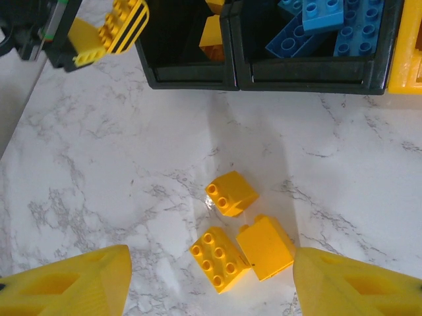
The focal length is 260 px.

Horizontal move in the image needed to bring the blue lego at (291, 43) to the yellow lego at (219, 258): left.
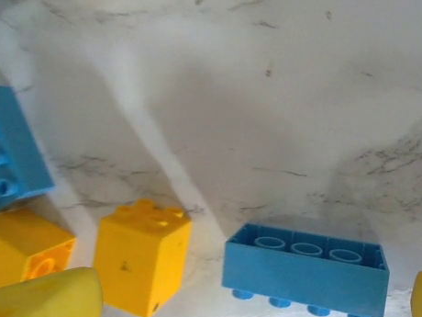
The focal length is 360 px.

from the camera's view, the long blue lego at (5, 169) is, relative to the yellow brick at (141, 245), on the left.
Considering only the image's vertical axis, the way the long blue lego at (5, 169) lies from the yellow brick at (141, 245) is up.
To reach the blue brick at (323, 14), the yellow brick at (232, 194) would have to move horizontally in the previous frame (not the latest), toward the right.
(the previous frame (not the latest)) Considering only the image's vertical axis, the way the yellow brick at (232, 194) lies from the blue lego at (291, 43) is down.
